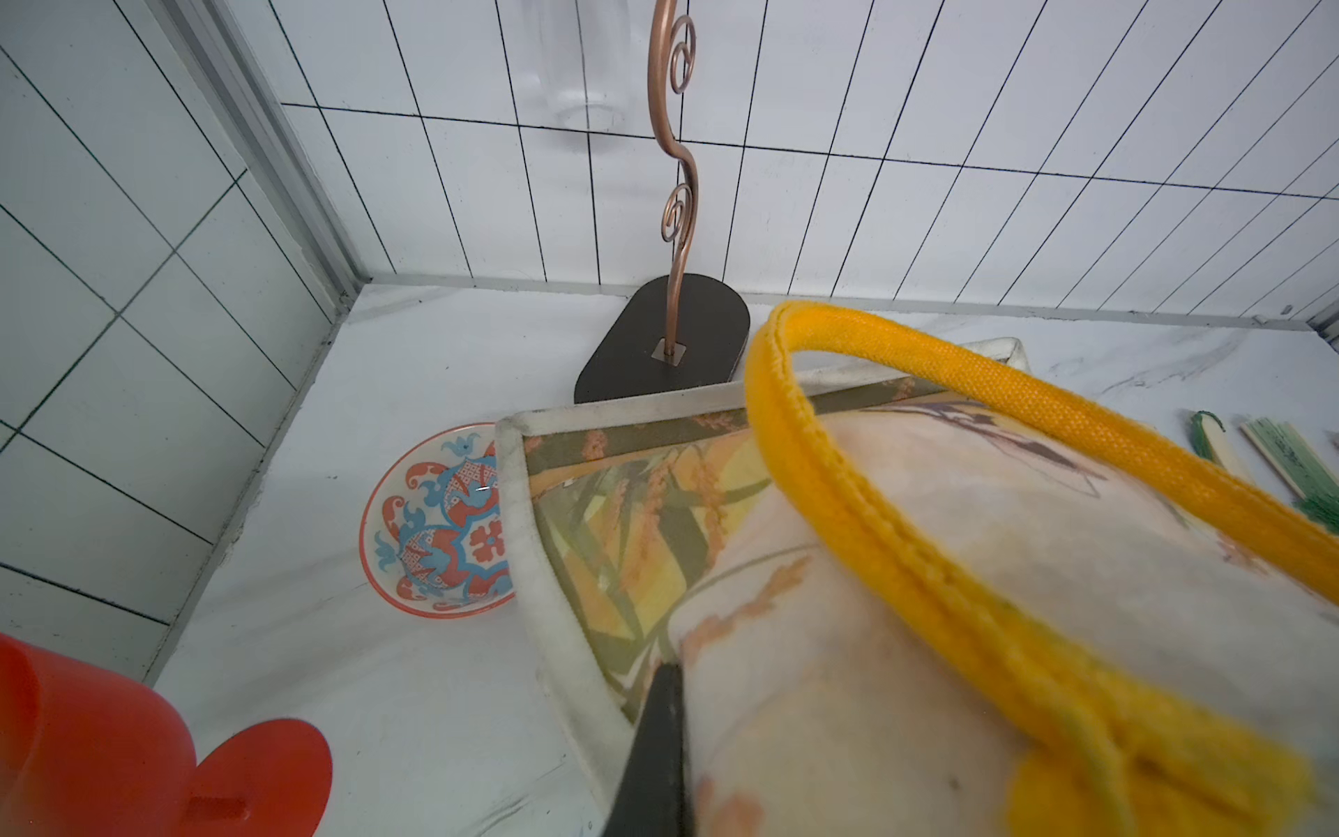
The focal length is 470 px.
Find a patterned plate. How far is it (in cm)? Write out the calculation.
Pixel: (429, 533)
Opposite edges: (421, 443), (442, 618)
Size in pixels = sqrt((442 - 421)^2 + (618 - 443)^2) = 176 px
Physical size ≈ 10.5 cm
Distance from the camera = focal length * physical size / size in pixels = 470 * 10.5 / 176 = 28.0 cm
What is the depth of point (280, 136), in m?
0.37
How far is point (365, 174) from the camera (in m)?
0.41
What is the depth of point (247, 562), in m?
0.30
